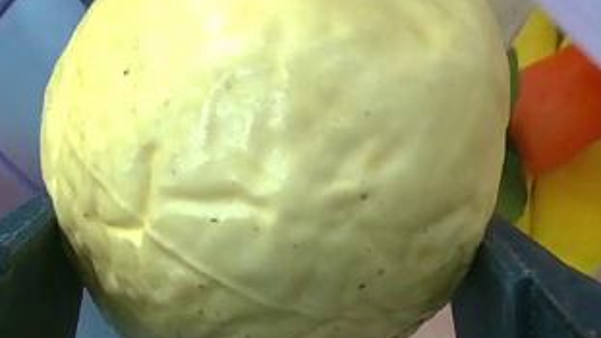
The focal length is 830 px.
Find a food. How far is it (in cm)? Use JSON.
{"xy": [277, 107], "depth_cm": 10.0}
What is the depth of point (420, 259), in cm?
11.0
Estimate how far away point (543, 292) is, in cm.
9.5
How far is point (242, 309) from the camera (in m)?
0.107
